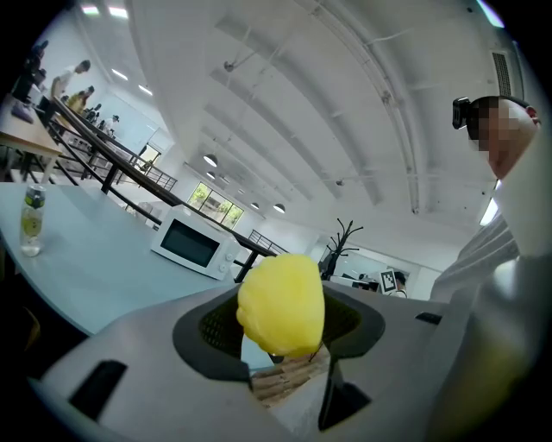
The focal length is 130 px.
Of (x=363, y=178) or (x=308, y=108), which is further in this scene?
(x=363, y=178)

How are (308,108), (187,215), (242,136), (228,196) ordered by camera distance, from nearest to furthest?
(187,215)
(308,108)
(242,136)
(228,196)

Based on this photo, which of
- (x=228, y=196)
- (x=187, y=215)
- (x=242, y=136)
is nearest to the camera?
(x=187, y=215)

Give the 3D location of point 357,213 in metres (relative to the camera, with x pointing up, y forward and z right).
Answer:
(0.204, 4.031, 2.757)

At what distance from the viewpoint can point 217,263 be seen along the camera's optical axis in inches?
26.81

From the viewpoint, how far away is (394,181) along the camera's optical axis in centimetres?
239.7

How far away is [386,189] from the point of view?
2759 mm

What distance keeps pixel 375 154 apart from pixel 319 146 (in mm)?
1404

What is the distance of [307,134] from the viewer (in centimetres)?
290.0

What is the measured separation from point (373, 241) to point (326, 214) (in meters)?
2.077

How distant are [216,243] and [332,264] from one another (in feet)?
3.625

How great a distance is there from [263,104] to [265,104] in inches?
2.07

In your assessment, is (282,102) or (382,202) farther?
(382,202)

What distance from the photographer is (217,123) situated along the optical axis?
3775mm

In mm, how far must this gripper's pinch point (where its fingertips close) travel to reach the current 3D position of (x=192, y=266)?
719

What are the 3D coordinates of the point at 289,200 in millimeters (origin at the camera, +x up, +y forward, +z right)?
(1026, 6956, 680)

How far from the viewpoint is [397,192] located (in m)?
2.562

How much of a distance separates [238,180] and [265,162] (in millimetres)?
2683

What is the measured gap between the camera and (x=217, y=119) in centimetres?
353.0

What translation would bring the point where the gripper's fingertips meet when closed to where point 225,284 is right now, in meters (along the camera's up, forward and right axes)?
(-0.340, 0.601, -0.318)

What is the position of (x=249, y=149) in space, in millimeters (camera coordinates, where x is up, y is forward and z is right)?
(2702, 4618, -1046)

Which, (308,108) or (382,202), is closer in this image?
(308,108)

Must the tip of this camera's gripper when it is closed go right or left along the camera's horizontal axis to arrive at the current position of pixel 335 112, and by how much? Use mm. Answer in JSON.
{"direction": "right", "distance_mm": 1101}

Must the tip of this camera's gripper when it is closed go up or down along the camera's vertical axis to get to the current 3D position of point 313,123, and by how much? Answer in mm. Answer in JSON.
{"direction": "up", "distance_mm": 2238}

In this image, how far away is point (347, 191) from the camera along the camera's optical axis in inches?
155.92

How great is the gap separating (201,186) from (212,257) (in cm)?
759.0

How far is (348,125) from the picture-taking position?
2025mm
